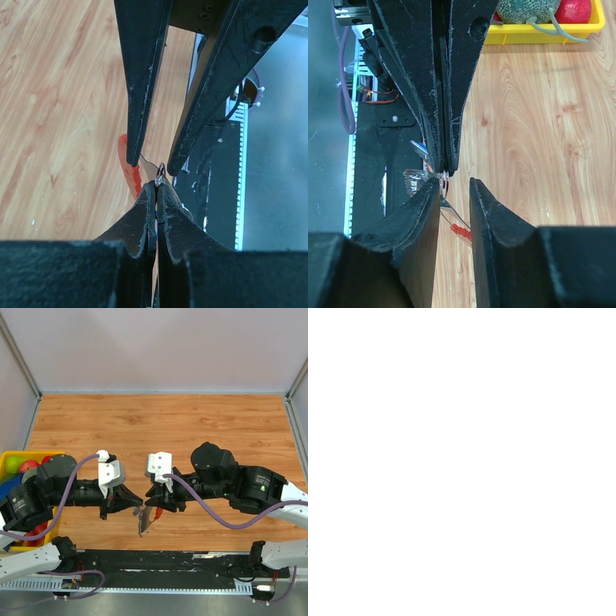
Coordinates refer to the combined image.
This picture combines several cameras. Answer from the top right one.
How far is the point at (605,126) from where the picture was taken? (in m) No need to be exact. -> 0.53 metres
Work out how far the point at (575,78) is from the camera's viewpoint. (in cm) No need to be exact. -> 55 centimetres
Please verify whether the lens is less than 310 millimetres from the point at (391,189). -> nope
